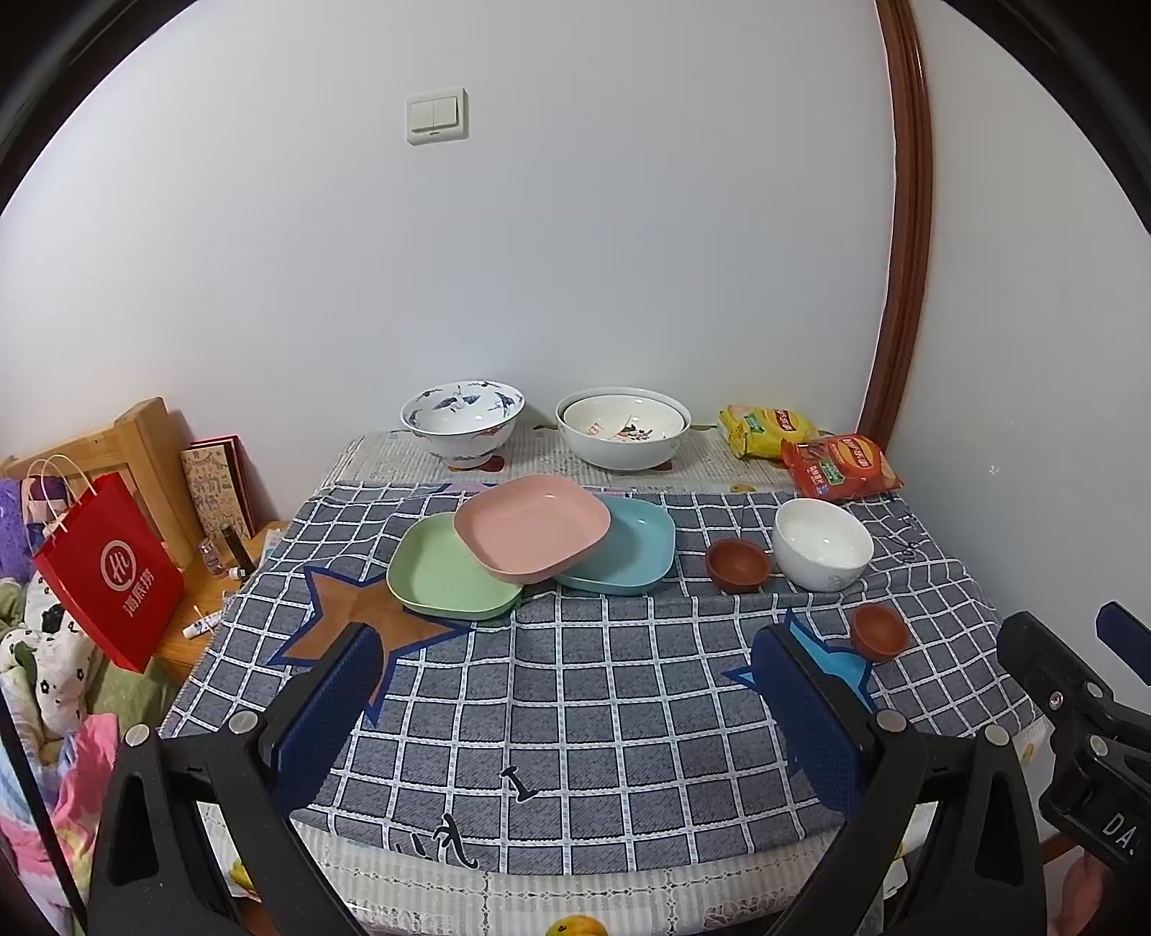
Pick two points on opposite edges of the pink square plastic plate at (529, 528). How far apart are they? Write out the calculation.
True size ~ 13.4 cm
Opposite edges: (481, 563), (579, 486)
Size in pixels = sqrt((579 - 481)**2 + (563 - 486)**2) = 125 px
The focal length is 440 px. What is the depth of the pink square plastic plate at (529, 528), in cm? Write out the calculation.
Depth = focal length * true size / size in pixels = 440 * 13.4 / 125 = 47.2 cm
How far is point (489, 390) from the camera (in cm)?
68.1
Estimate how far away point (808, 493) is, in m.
0.54
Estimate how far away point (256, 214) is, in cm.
47.6
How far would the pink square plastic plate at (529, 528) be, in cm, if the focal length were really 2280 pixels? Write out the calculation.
Depth = focal length * true size / size in pixels = 2280 * 13.4 / 125 = 244.4 cm
